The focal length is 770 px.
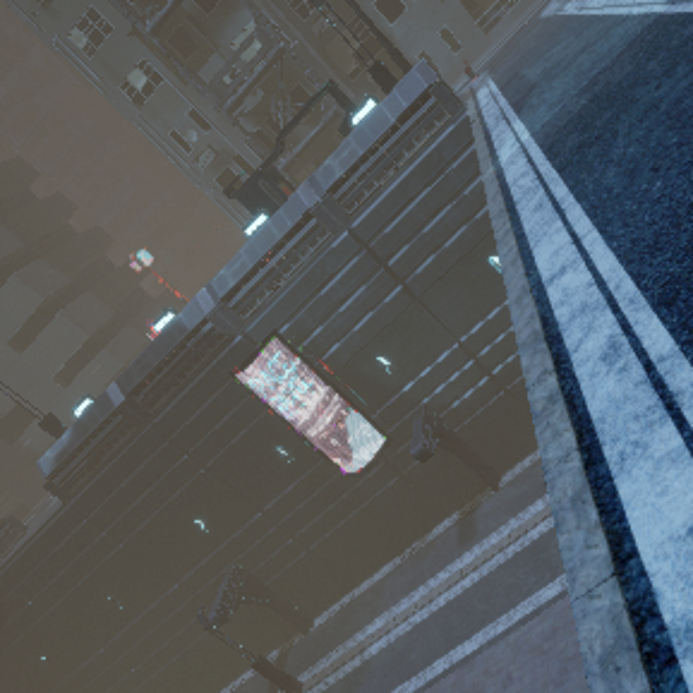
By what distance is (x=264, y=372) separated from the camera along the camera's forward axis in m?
32.0

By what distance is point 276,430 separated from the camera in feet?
109

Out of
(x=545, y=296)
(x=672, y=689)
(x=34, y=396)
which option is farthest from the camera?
(x=34, y=396)

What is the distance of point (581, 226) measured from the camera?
7887 mm

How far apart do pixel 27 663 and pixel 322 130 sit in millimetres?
30543

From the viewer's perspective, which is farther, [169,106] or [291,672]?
[169,106]

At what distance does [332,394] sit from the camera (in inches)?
1270

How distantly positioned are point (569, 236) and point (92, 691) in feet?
132

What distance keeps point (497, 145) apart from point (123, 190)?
64500 millimetres

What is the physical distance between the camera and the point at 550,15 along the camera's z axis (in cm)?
2762

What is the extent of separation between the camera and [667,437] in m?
3.97

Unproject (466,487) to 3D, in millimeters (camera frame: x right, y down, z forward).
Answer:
(5393, 6336, 33115)

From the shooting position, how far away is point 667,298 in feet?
17.1

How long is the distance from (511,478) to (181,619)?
58.7 ft

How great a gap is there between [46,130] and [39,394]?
107 ft

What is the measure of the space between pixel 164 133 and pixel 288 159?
7326 millimetres

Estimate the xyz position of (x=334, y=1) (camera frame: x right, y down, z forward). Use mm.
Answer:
(-164, -16167, 40257)

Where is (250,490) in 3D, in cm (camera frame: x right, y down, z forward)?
(-408, 654, 3445)

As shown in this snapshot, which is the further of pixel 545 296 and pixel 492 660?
pixel 492 660

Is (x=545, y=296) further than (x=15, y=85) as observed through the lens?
No

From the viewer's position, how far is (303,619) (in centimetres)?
3627

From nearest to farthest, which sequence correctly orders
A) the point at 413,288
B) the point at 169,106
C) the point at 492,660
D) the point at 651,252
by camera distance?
the point at 651,252 < the point at 492,660 < the point at 413,288 < the point at 169,106

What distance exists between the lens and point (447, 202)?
94.2 feet
